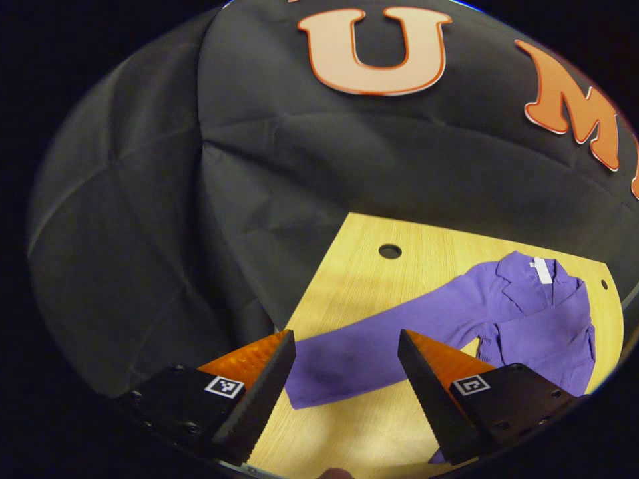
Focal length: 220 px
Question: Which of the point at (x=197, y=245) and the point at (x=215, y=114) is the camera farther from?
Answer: the point at (x=197, y=245)

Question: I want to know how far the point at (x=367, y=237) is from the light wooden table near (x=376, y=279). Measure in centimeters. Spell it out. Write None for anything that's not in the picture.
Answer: fifteen centimetres

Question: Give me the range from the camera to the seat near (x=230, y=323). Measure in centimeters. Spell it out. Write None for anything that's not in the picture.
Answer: None

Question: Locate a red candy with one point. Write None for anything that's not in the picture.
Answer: None

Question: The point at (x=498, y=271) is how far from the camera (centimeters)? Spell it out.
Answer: thirty-four centimetres

